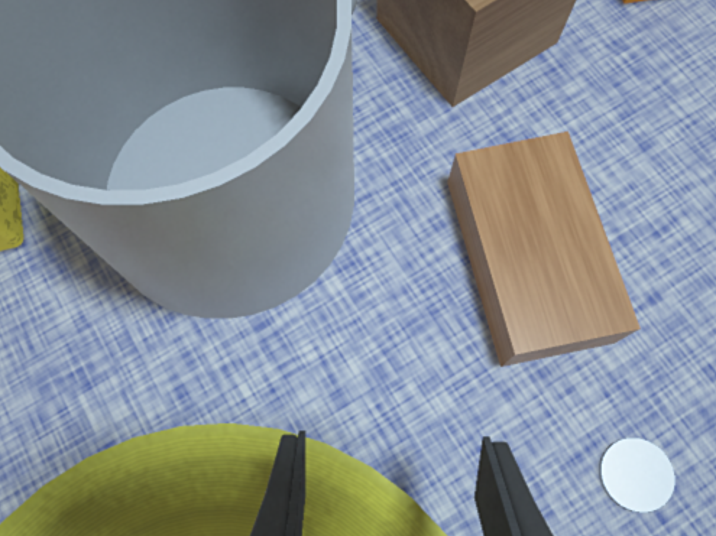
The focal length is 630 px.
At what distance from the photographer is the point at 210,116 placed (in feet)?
0.718

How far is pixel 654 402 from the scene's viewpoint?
19.0 centimetres

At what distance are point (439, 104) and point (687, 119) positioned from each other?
8.4 cm

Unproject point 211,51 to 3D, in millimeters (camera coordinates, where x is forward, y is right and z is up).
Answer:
(204, -48, 70)

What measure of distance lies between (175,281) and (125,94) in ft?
0.251

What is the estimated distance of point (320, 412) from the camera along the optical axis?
0.189 metres

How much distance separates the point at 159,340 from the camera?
19.6 cm

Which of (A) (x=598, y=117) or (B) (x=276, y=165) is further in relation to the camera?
(A) (x=598, y=117)

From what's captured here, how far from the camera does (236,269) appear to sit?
160 millimetres

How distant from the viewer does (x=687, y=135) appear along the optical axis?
0.220 m

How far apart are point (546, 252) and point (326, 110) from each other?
0.087 metres

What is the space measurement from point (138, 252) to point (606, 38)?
184 millimetres

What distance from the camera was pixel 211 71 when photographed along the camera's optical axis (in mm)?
213

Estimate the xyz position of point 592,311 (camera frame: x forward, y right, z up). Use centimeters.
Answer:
(18.0, 6.6, -1.2)

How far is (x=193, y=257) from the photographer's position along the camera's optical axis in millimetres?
147
